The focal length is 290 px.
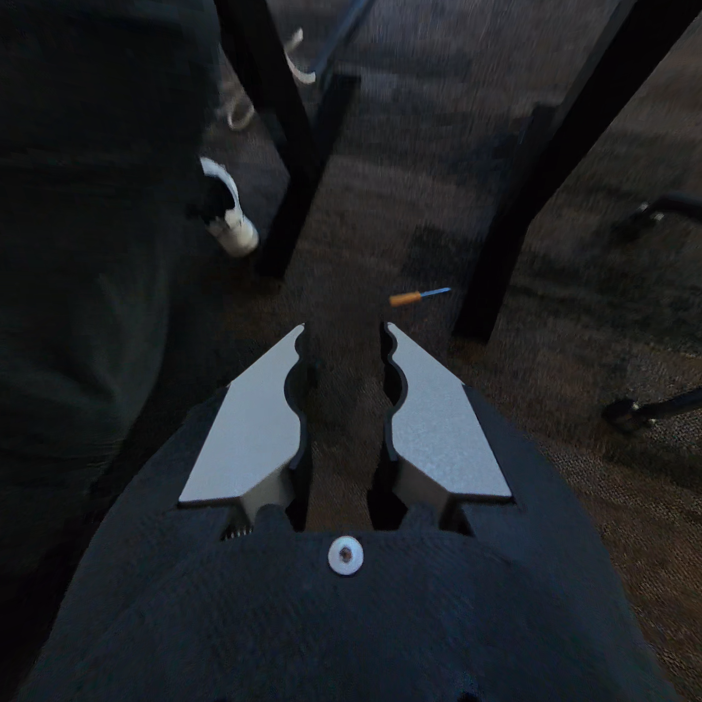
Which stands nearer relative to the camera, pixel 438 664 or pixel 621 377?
pixel 438 664

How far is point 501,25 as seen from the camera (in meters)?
0.712

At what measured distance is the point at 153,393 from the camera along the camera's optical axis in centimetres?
26.7

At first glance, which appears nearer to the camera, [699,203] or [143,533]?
[143,533]

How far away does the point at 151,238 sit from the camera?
0.663ft

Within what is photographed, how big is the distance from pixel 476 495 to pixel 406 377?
1.65 inches

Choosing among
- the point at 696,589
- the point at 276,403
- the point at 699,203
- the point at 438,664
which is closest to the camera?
the point at 438,664

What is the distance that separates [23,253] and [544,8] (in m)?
1.126

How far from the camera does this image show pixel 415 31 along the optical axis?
749 mm

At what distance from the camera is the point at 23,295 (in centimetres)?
15.0

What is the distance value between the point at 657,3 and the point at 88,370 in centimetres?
54.3

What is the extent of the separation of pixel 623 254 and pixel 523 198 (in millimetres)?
285

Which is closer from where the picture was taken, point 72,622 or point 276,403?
point 72,622

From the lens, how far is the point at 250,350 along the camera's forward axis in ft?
2.395

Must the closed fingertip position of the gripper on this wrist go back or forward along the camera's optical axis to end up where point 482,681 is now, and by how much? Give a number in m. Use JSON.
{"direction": "back", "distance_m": 0.115}

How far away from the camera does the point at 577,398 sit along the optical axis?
606mm

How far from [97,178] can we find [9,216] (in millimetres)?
45

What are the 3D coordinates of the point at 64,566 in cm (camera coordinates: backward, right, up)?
(-19.3, -18.8, -14.1)

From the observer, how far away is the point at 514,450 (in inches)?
2.87

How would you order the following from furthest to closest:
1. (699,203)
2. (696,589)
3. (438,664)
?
1. (696,589)
2. (699,203)
3. (438,664)

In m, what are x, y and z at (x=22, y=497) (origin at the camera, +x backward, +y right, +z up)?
(-0.155, -0.173, -0.077)

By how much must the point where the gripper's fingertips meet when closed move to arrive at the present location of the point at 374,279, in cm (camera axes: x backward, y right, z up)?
(-55.1, 5.9, 15.9)

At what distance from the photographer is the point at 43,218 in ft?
0.498

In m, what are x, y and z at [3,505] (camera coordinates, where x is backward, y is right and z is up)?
(-0.149, -0.176, -0.078)

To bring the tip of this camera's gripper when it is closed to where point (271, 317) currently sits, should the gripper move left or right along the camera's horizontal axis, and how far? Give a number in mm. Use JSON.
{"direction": "left", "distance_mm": 196}

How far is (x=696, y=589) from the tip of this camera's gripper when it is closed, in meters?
0.879

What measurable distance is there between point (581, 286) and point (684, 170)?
1.018 feet
